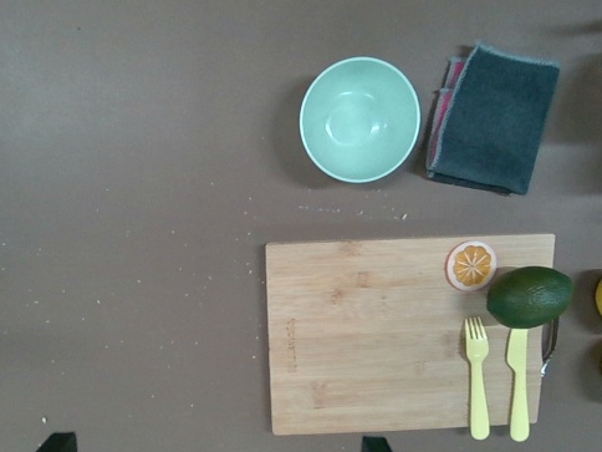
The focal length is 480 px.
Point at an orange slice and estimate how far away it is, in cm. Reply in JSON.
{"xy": [472, 260], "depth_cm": 53.7}
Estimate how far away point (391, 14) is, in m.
0.502
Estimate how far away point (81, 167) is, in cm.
53.4
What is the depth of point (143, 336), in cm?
57.6
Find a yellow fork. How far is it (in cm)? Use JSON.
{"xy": [478, 350], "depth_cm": 55.3}
